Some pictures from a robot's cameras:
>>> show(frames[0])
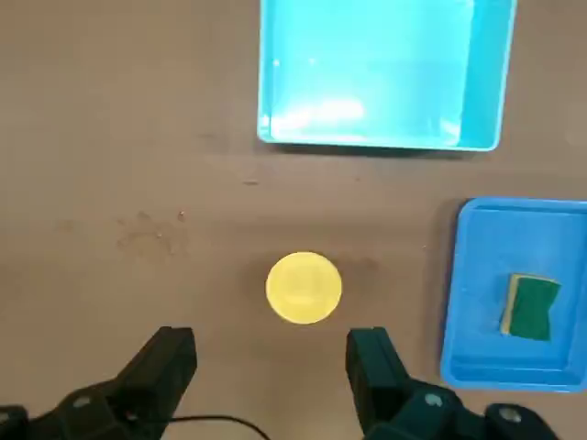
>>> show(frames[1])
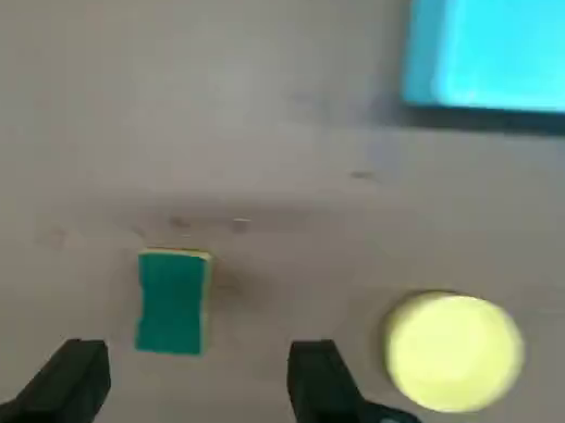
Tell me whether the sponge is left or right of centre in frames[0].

right

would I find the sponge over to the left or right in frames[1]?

left

